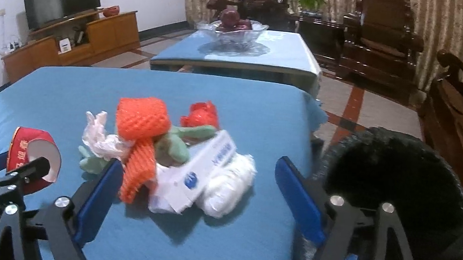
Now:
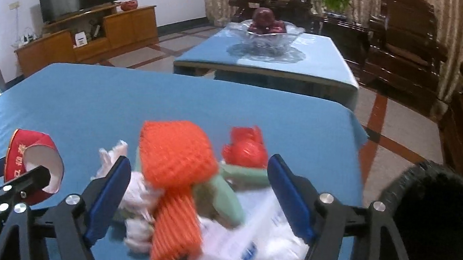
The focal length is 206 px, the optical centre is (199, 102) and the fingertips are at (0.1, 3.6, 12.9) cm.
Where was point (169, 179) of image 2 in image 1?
[134, 131]
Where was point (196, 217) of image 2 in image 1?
[154, 158]
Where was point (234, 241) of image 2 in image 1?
[180, 172]
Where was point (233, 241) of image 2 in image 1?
[179, 172]
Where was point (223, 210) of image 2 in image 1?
[175, 154]
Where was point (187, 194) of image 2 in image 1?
[149, 144]
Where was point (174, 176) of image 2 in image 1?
[139, 129]
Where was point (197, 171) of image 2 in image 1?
[155, 126]
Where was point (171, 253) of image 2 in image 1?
[134, 184]
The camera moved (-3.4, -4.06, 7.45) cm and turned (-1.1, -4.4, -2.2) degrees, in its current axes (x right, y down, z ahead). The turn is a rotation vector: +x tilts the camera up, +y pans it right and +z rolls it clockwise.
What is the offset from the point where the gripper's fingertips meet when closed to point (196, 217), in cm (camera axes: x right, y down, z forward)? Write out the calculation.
In image 1: (154, 158)
Lens distortion: too large to triangulate
Depth by eye ~ 15.5 cm
Right of the camera ~ -0.3 cm
Down from the camera ~ 9.8 cm
From the fingertips = (right, down, depth) - fingertips = (-0.3, 9.8, 15.5) - (0.1, 3.6, 12.9) = (-0.4, 6.2, 2.6) cm
Between the fingers? no
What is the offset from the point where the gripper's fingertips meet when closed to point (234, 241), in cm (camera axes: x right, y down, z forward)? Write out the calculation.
In image 1: (180, 172)
Lens distortion: too large to triangulate
Depth by eye ~ 13.2 cm
Right of the camera ~ 2.8 cm
Down from the camera ~ 10.9 cm
From the fingertips = (right, down, depth) - fingertips = (2.8, 10.9, 13.2) - (0.1, 3.6, 12.9) = (2.7, 7.3, 0.3) cm
Between the fingers? no
